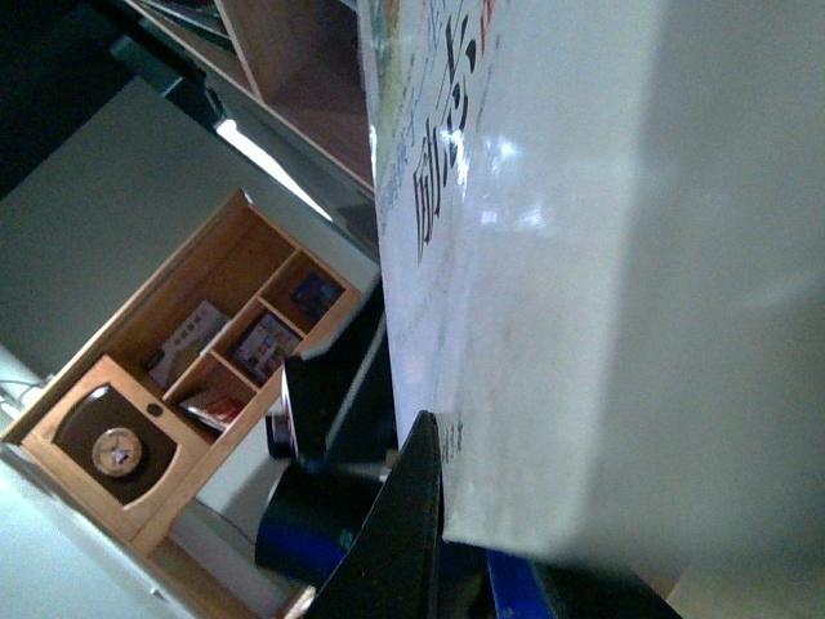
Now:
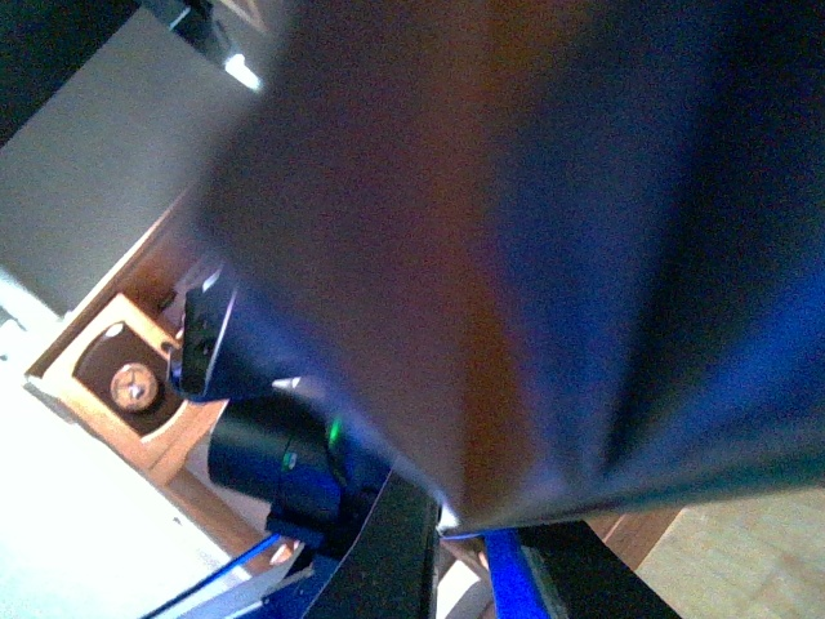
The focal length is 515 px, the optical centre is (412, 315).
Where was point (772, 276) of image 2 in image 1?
out of view
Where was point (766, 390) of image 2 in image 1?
out of view
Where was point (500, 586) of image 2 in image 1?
on the gripper
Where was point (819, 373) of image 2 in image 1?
out of view
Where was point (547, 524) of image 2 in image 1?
on the gripper
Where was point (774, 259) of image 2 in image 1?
out of view
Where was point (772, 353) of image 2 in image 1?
out of view
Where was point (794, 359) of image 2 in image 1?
out of view
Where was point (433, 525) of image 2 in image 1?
on the gripper
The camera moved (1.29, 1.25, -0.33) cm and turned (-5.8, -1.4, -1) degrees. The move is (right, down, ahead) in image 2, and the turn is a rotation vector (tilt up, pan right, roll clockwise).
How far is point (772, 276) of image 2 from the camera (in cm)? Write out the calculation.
In image 1: out of view, so can't triangulate
Depth by eye ≈ 8.0 cm
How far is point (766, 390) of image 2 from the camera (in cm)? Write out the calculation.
In image 1: out of view, so can't triangulate
Depth by eye ≈ 7.8 cm
